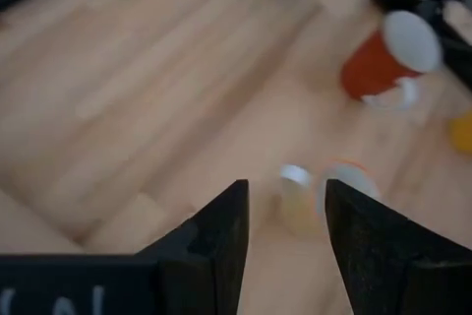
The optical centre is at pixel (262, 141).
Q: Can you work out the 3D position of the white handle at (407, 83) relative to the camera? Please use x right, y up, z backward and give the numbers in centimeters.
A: [19.8, 7.9, -43.1]
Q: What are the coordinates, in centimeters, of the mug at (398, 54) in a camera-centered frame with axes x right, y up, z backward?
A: [17.7, 11.2, -40.9]
